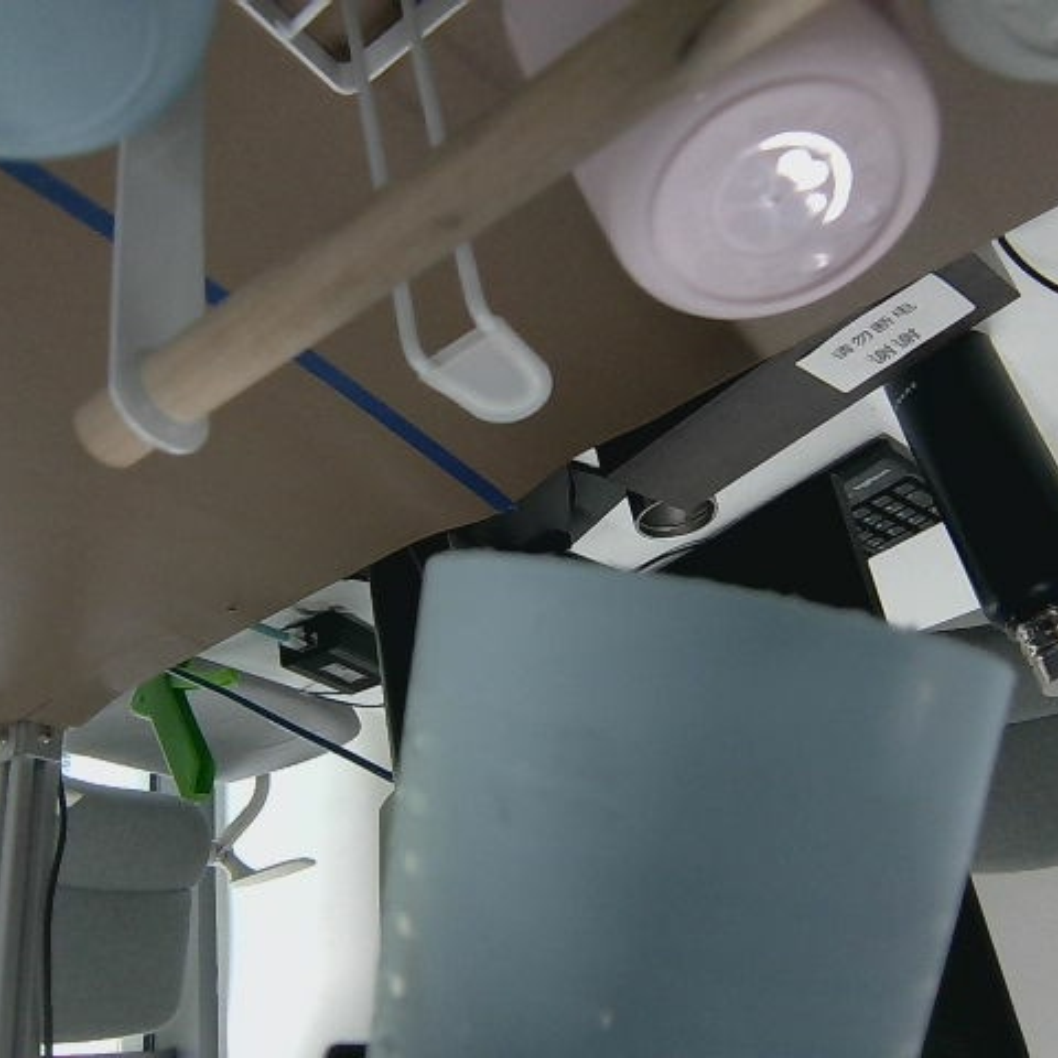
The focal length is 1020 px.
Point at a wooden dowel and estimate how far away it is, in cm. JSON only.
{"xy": [666, 45], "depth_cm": 12.9}
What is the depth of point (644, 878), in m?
0.10
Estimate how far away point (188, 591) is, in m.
0.57
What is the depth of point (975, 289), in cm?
50.9
